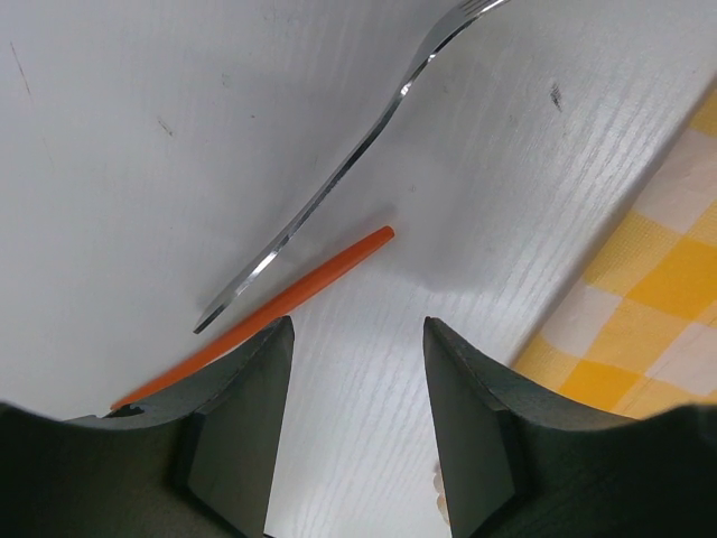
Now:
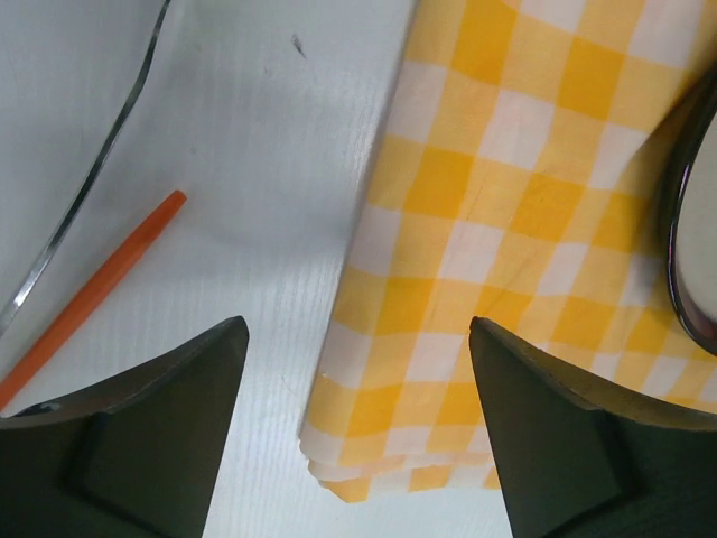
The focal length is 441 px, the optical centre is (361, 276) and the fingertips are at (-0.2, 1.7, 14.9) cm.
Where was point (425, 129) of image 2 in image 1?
[688, 219]
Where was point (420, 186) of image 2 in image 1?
[658, 277]
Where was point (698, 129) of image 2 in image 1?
out of view
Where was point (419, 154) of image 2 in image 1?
[670, 243]
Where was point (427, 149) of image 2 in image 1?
[684, 240]
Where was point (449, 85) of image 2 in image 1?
out of view
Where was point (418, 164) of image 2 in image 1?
[665, 253]
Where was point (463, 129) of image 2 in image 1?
out of view
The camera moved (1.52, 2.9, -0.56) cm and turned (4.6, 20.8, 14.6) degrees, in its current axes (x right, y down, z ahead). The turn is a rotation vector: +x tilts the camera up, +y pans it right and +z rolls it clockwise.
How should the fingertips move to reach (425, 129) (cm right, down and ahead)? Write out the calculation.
Same point in image 1: (688, 219)
Lens distortion: small
Without the rotation = (688, 219) rotated by (-4.6, -20.8, -14.6) degrees = (469, 212)
Parallax in y = 212 - 129 = 83 px
Pixels from centre = 212 - 276 = -64 px
Depth = (focal length * move down - pixels from centre * move ahead) / parallax = (441 * 2.9 - (-64) * (-0.56)) / 83 = (1278.9 - 35.84) / 83 = 1243.06 / 83 = 15.0 cm
Right of the camera = (x - centre x) * depth / focal length = (425 - 361) * 15.0 / 441 = 2.2 cm
Down from the camera = (y - centre y) * depth / focal length = (129 - 276) * 15.0 / 441 = -5.0 cm
From the fingertips = (right, down, depth) - fingertips = (2.2, -5.0, 15.0) - (-0.2, 1.7, 14.9) = (2.4, -6.7, 0.1) cm
Would closing now pinch that exact spot? no
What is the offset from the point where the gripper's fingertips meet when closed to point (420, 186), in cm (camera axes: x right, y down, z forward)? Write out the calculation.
Same point in image 1: (658, 277)
Lens distortion: small
Without the rotation = (658, 277) rotated by (-4.6, -20.8, -14.6) degrees = (462, 264)
Parallax in y = 264 - 186 = 78 px
Pixels from centre = 264 - 276 = -12 px
Depth = (focal length * move down - pixels from centre * move ahead) / parallax = (441 * 2.9 - (-12) * (-0.56)) / 78 = (1278.9 - 6.72) / 78 = 1272.18 / 78 = 16.3 cm
Right of the camera = (x - centre x) * depth / focal length = (420 - 361) * 16.3 / 441 = 2.2 cm
Down from the camera = (y - centre y) * depth / focal length = (186 - 276) * 16.3 / 441 = -3.3 cm
From the fingertips = (right, down, depth) - fingertips = (2.2, -3.3, 16.3) - (-0.2, 1.7, 14.9) = (2.4, -5.0, 1.4) cm
Would closing now pinch that exact spot? no
